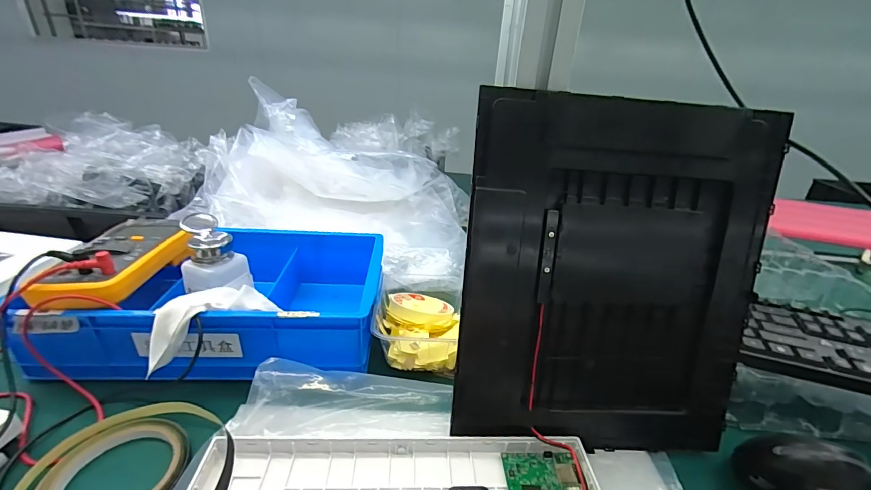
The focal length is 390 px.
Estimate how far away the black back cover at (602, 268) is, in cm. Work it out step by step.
Endpoints: (622, 97), (590, 451)
Actual size ≈ 28.9 cm
Apparent size = √((622 - 590)² + (451 - 97)²) = 355 px
Depth = focal length · actual size / apparent size = 390 · 28.9 / 355 = 31.7 cm
